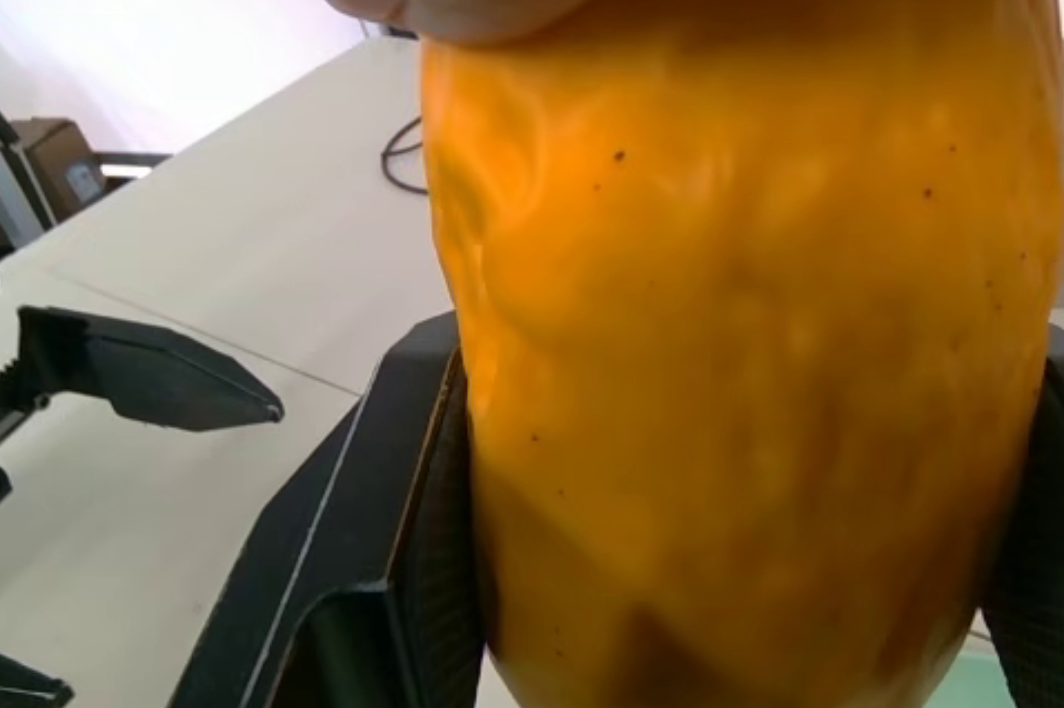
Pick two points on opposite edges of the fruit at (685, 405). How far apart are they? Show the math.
Real size ≈ 4.2 cm
Edges: (472, 426), (1039, 371)
Size in the image = sqrt((1039 - 472)^2 + (426 - 371)^2) = 570 px
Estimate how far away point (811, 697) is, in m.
0.07
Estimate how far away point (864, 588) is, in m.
0.07
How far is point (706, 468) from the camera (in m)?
0.06
